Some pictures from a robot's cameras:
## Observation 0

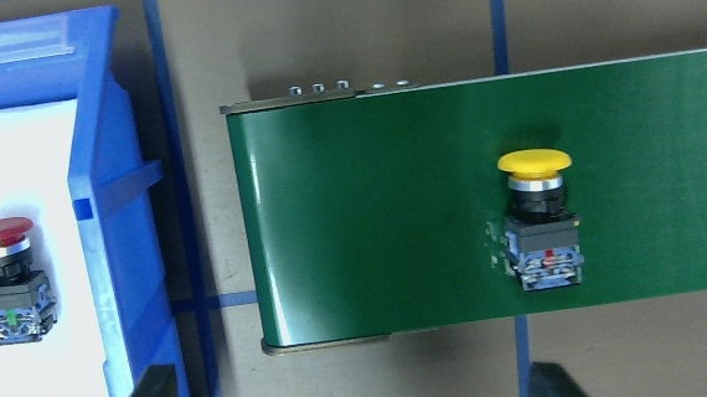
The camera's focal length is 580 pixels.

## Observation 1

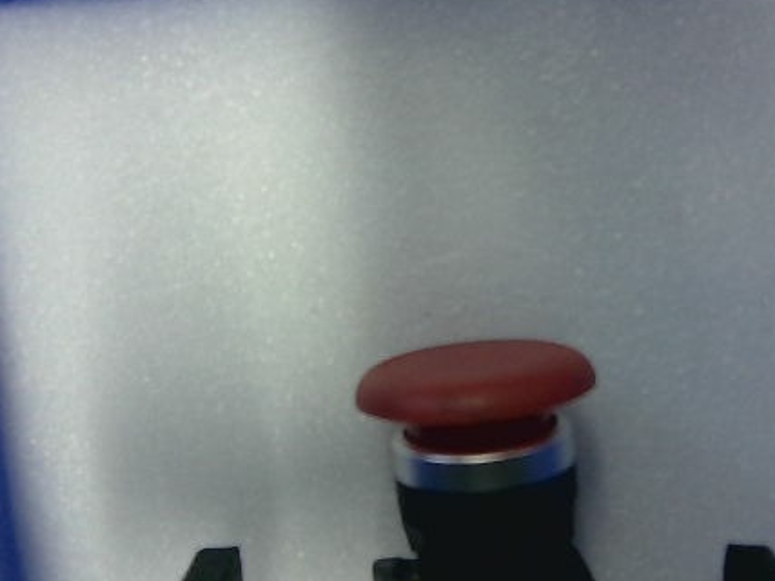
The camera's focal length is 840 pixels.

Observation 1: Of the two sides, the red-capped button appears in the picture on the right.
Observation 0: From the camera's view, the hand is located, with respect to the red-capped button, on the right.
